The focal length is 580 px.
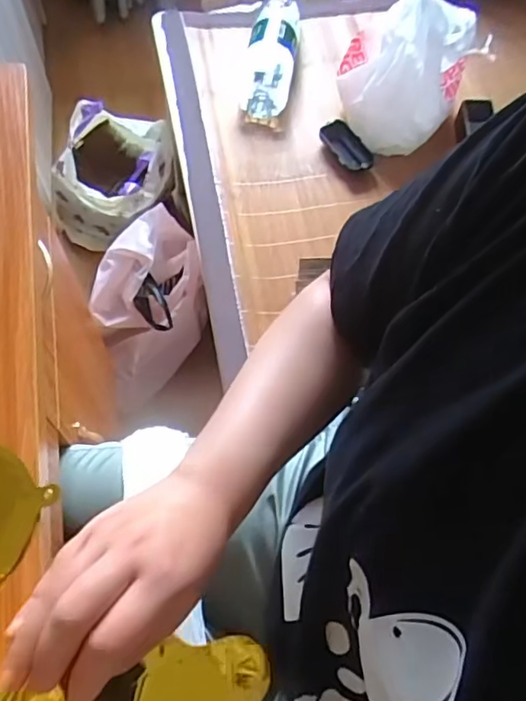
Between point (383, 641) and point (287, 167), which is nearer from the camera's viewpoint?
point (383, 641)

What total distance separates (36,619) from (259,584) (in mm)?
339

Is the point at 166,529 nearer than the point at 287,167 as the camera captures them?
Yes

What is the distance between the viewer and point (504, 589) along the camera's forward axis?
24.9 cm

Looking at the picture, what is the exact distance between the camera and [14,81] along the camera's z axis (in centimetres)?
58.3

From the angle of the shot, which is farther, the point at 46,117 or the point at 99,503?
the point at 46,117

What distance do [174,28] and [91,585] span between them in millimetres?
1072

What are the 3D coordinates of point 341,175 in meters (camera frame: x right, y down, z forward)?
(0.128, -0.288, 0.972)

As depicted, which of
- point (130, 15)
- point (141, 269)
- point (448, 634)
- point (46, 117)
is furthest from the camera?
point (130, 15)

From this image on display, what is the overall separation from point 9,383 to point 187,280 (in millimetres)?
644

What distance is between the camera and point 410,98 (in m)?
0.952

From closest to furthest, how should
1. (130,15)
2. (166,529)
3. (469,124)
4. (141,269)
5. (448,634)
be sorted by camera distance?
(448,634)
(166,529)
(469,124)
(141,269)
(130,15)

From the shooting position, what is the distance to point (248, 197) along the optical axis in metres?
0.951

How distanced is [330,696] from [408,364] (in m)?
0.298

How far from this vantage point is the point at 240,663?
13.33 inches

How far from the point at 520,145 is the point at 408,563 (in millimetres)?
211

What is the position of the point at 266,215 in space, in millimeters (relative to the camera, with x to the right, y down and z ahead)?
(5, -215, 934)

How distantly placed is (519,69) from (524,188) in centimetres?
105.9

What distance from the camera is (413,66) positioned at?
0.927 meters

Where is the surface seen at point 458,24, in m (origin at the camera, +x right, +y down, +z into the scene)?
(0.302, -0.503, 0.920)

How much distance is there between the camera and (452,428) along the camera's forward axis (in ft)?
0.911

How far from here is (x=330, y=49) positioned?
1.111 metres

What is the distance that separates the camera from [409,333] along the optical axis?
0.322 meters
